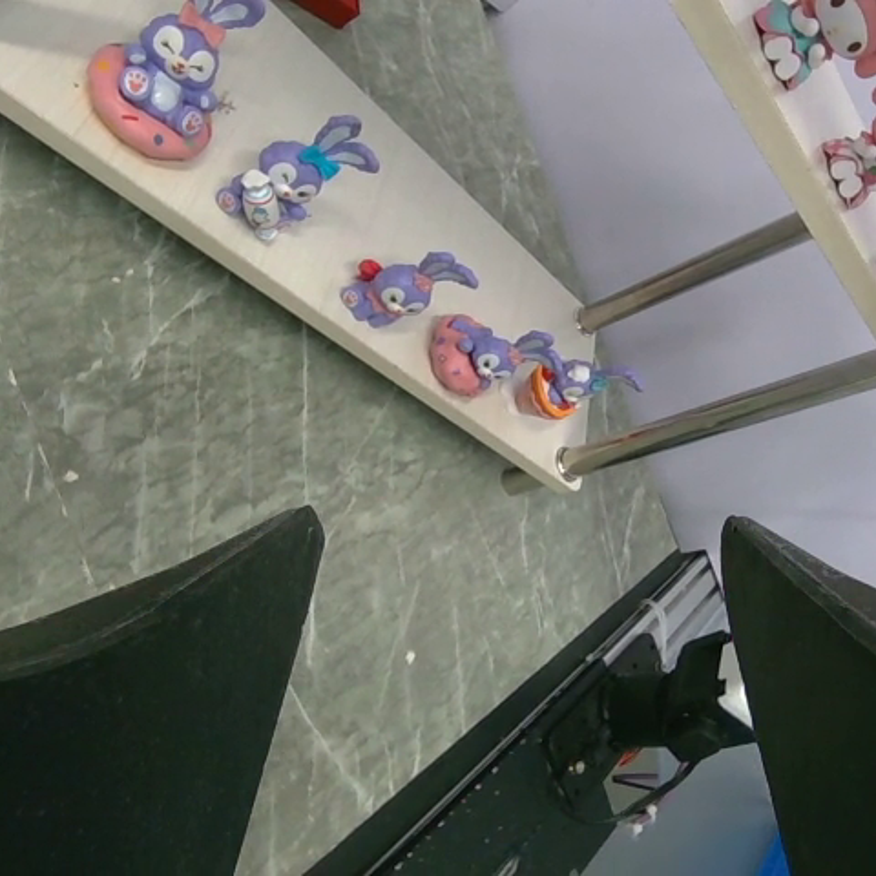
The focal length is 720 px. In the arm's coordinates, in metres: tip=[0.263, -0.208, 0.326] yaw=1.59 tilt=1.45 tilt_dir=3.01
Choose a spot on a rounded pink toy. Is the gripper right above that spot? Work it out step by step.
Rounded pink toy: pixel (805, 31)
Spot straight below the gripper: (13, 682)
Gap right in the picture ≈ 0.102 m
Gap up in the picture ≈ 0.239 m
Picture right, in the arm's axes = (cos(yaw), sin(yaw)) = (cos(1.59), sin(1.59)) = (-0.019, 1.000)
Picture up, in the arm's axes = (-sin(yaw), cos(yaw)) = (-1.000, -0.019)
Move = gap right · picture right + gap up · picture up = 0.102 · (-0.019, 1.000) + 0.239 · (-1.000, -0.019) = (-0.241, 0.097) m
Goal = tip + move = (0.263, -0.208) + (-0.241, 0.097) = (0.022, -0.111) m
Distance to move = √((-0.241)² + 0.097²) = 0.260 m
Lined up (within 0.02 m)? 0.260 ≥ 0.02, so no
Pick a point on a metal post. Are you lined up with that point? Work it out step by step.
Metal post: pixel (865, 373)
Spot straight below the gripper: (13, 682)
Gap right in the picture ≈ 0.310 m
Gap up in the picture ≈ 0.200 m
Picture right, in the arm's axes = (cos(yaw), sin(yaw)) = (cos(1.59), sin(1.59)) = (-0.019, 1.000)
Picture up, in the arm's axes = (-sin(yaw), cos(yaw)) = (-1.000, -0.019)
Move = gap right · picture right + gap up · picture up = 0.310 · (-0.019, 1.000) + 0.200 · (-1.000, -0.019) = (-0.206, 0.306) m
Goal = tip + move = (0.263, -0.208) + (-0.206, 0.306) = (0.057, 0.098) m
Distance to move = √((-0.206)² + 0.306²) = 0.369 m
Lined up (within 0.02 m)? 0.369 ≥ 0.02, so no
